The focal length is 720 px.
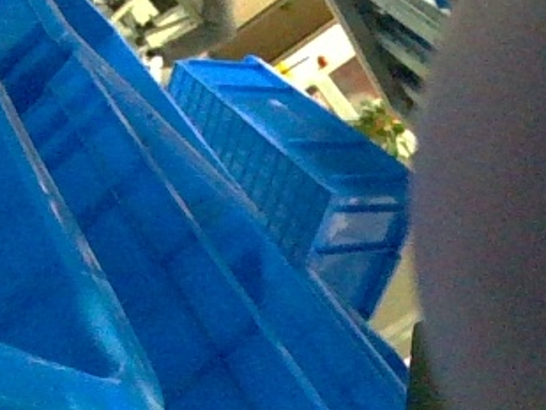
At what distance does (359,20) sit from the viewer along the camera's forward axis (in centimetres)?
98.4

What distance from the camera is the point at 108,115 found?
1.636ft

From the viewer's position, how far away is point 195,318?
1.216 ft

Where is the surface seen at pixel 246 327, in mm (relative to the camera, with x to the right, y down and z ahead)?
(-13, 60, 351)

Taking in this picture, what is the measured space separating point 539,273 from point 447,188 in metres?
0.01

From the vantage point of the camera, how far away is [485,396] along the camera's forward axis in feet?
0.24

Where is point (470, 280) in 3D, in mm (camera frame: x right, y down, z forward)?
(20, 8, 73)

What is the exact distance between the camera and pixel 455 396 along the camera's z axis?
0.265ft

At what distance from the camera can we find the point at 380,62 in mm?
1018

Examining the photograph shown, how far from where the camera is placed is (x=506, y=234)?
68 millimetres

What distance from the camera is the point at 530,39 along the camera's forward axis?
7.0 centimetres

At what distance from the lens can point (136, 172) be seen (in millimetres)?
466

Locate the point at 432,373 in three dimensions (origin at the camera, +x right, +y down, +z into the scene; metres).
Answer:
(0.019, 0.020, 0.086)
